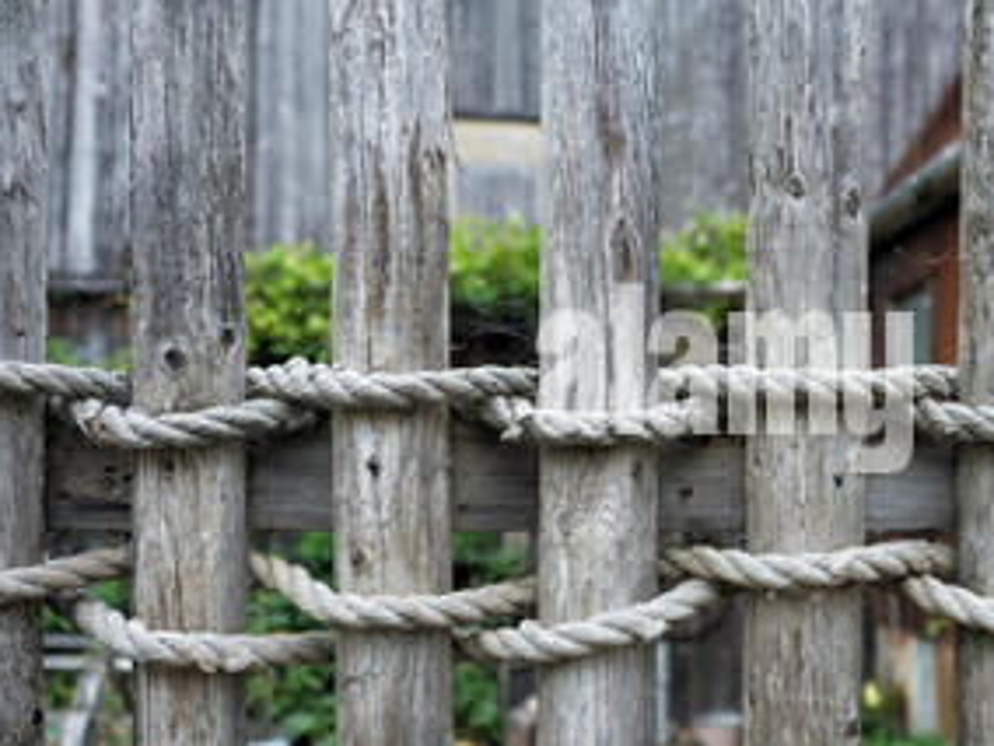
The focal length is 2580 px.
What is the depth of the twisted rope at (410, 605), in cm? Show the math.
Edges: (255, 578), (529, 605)
True size: about 14.6 cm
Size in pixels = sqrt((529 - 255)^2 + (605 - 578)^2) = 275 px
Distance from the camera = focal length * true size / size in pixels = 2580 * 14.6 / 275 = 137.0 cm
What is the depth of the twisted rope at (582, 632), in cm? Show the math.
Edges: (474, 657), (720, 598)
True size: about 13.3 cm
Size in pixels = sqrt((720 - 474)^2 + (657 - 598)^2) = 253 px
Distance from the camera = focal length * true size / size in pixels = 2580 * 13.3 / 253 = 135.6 cm
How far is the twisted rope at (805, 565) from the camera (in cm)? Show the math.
Edges: (663, 571), (953, 564)
True size: about 15.4 cm
Size in pixels = sqrt((953 - 663)^2 + (571 - 564)^2) = 290 px
Distance from the camera = focal length * true size / size in pixels = 2580 * 15.4 / 290 = 137.0 cm
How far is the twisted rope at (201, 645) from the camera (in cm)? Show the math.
Edges: (74, 622), (328, 657)
True size: about 13.6 cm
Size in pixels = sqrt((328 - 74)^2 + (657 - 622)^2) = 256 px
Distance from the camera = focal length * true size / size in pixels = 2580 * 13.6 / 256 = 137.1 cm
